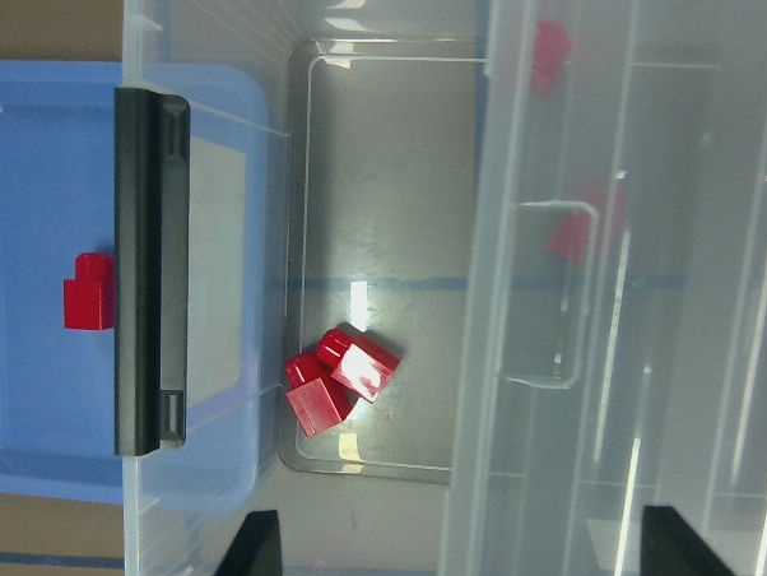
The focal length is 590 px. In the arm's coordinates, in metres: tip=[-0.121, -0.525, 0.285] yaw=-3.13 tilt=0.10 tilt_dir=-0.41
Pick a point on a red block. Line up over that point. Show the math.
Red block: at (89, 306)
Going straight down, the gripper lands at: (464, 356)
Gap right in the image ≈ -0.274 m
Gap up in the image ≈ 0.042 m
Image right, in the arm's axes = (cos(yaw), sin(yaw)) = (cos(-3.13), sin(-3.13)) = (-1.000, -0.012)
Image up, in the arm's axes = (-sin(yaw), cos(yaw)) = (0.012, -1.000)
Move = gap right · image right + gap up · image up = -0.274 · (-1.000, -0.012) + 0.042 · (0.012, -1.000) = (0.275, -0.039) m
Goal = tip + move = (-0.121, -0.525) + (0.275, -0.039) = (0.154, -0.564) m
Length of the move = √(0.275² + (-0.039)²) = 0.278 m
Lined up to begin with (within 0.02 m)? 0.278 ≥ 0.02, so no
